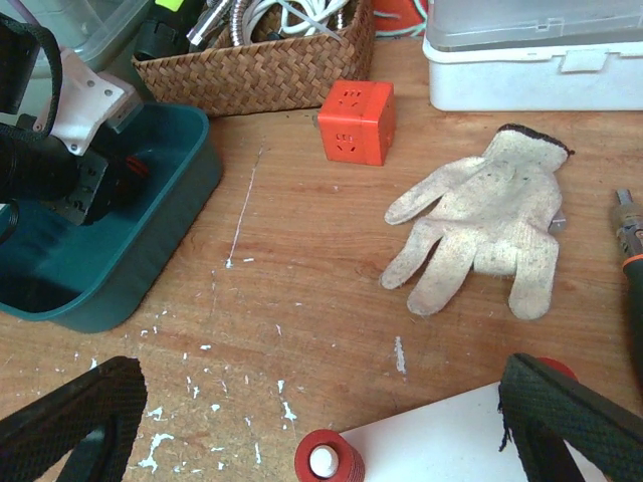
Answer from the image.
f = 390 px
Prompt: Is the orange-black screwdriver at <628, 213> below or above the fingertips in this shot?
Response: Above.

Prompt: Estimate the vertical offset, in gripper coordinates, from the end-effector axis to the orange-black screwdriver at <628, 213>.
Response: Down by 4.2 cm.

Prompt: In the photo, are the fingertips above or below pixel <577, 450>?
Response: Above.

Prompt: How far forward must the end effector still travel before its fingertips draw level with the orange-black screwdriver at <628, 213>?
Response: 20.3 cm.

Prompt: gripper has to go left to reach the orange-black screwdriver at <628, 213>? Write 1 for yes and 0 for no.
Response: 0

